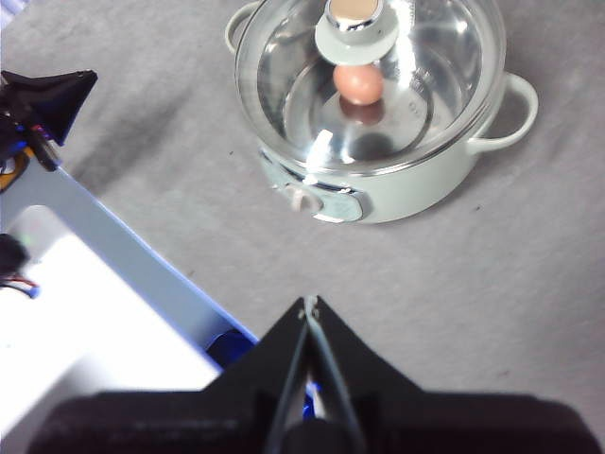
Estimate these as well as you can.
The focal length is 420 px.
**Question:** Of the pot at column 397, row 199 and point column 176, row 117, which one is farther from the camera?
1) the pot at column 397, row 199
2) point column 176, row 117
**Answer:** 2) point column 176, row 117

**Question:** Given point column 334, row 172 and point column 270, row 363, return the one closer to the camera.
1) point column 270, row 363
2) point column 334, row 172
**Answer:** 1) point column 270, row 363

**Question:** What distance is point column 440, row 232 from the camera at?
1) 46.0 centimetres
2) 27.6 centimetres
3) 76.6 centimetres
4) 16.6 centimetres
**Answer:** 1) 46.0 centimetres

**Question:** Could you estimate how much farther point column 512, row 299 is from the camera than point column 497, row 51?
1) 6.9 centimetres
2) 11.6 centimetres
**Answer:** 1) 6.9 centimetres

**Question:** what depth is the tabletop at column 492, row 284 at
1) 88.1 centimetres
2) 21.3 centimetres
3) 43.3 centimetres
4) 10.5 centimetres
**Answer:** 3) 43.3 centimetres

